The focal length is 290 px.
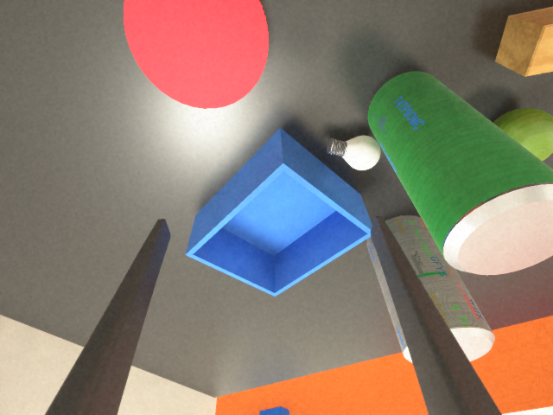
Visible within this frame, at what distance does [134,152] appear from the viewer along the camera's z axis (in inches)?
9.37

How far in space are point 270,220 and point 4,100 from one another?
8.75 inches

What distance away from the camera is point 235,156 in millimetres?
243

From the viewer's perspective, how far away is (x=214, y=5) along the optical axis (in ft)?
0.559

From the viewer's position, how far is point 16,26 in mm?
178

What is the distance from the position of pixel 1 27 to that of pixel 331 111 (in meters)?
0.216

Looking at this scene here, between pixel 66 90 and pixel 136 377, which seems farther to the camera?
pixel 136 377

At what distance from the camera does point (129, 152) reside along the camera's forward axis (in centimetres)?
23.8

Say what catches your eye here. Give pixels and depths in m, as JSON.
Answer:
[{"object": "tray", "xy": [279, 219], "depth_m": 0.288}, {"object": "ball", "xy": [530, 130], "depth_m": 0.196}, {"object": "coaster", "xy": [199, 47], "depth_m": 0.185}, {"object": "bulb", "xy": [356, 151], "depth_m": 0.218}, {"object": "can", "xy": [465, 176], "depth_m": 0.121}]

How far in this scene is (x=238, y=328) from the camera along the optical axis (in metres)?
0.443

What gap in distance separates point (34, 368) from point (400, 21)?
58.5 centimetres

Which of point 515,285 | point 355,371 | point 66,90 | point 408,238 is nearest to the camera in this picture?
point 66,90

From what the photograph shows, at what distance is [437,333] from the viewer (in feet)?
0.266

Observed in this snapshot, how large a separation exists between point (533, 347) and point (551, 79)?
2660 mm

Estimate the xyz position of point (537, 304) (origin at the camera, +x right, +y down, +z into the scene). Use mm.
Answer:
(375, 140, 421)

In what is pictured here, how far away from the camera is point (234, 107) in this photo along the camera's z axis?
0.215 m

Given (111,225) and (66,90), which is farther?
(111,225)

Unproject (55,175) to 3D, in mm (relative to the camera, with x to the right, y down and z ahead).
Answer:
(-189, -28, 250)
